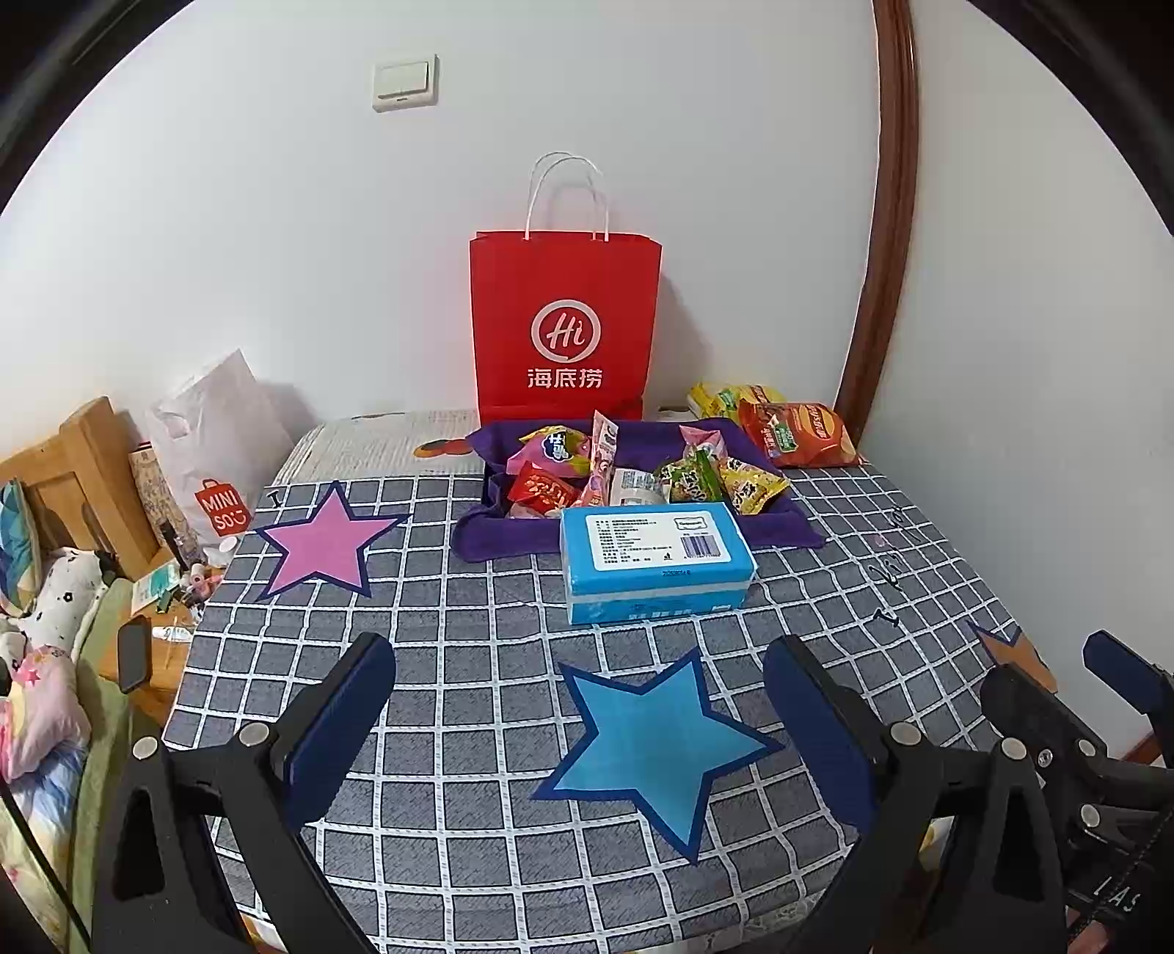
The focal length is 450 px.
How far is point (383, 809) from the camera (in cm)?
22.1
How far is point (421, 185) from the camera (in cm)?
46.1
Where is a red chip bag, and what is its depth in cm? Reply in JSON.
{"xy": [797, 435], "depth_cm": 57.0}
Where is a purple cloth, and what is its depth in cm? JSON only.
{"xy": [483, 534], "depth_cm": 41.1}
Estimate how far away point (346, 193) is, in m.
0.440
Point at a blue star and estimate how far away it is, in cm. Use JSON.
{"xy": [654, 746], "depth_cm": 27.5}
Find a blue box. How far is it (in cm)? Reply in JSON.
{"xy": [670, 558], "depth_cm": 35.2}
